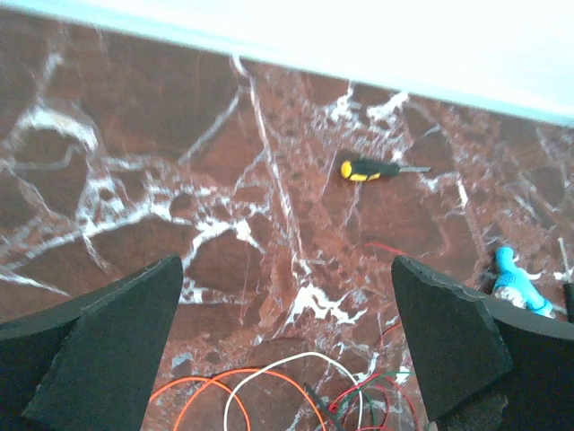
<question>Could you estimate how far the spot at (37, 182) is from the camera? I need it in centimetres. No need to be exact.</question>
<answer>30</answer>
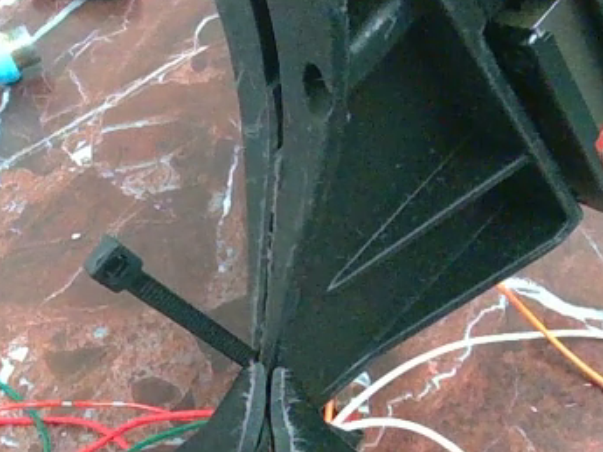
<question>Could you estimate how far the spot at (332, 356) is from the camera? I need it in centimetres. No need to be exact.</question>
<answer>15</answer>
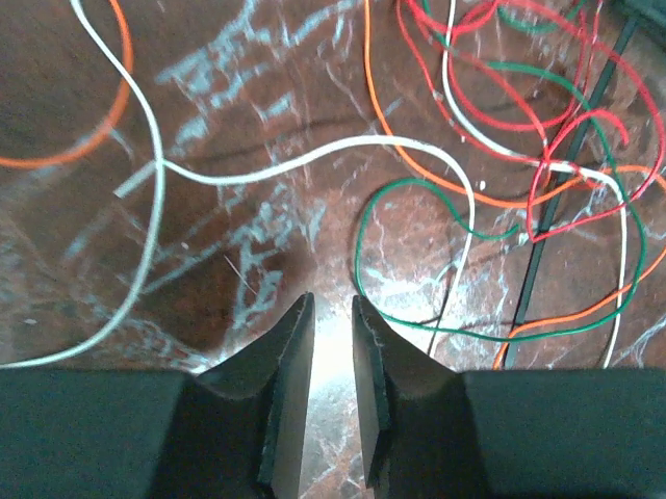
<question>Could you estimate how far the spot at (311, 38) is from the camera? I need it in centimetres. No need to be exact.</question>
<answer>16</answer>
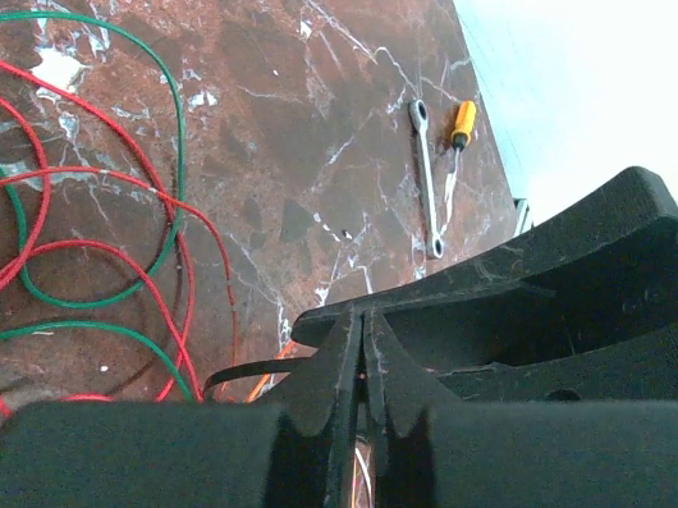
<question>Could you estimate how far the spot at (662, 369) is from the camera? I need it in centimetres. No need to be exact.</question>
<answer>11</answer>
